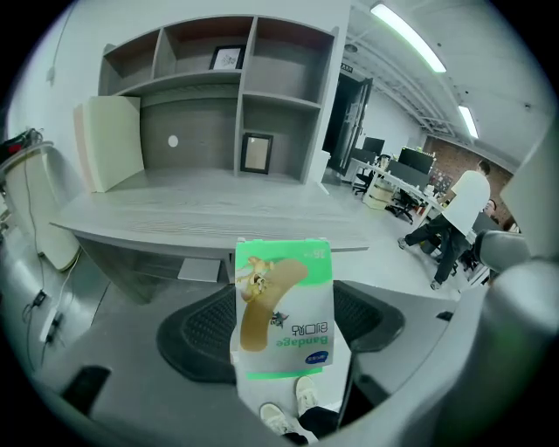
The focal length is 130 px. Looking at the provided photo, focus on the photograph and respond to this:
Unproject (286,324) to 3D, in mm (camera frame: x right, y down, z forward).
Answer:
(4, 70, 74)

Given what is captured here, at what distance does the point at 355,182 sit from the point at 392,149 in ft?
5.32

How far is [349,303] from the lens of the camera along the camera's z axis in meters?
0.06

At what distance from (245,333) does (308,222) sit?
0.24 m

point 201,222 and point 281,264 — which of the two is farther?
point 201,222

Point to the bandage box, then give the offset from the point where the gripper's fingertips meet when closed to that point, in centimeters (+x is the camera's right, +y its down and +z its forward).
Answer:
[285,302], offset (-0.4, 0.2, -3.0)

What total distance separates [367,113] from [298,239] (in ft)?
13.01

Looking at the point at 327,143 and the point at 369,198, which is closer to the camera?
the point at 369,198

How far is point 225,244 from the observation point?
19.6 centimetres

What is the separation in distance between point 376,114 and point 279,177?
12.854 feet

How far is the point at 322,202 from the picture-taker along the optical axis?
1.258ft

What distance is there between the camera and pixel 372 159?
2.29 m

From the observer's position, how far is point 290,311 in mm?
78

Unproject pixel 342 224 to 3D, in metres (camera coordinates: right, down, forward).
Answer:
(0.153, 0.012, 0.303)

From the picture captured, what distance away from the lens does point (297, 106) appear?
371mm

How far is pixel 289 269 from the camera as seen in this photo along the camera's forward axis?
0.09m

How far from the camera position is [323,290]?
0.08m

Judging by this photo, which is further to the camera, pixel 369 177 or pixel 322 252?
pixel 369 177
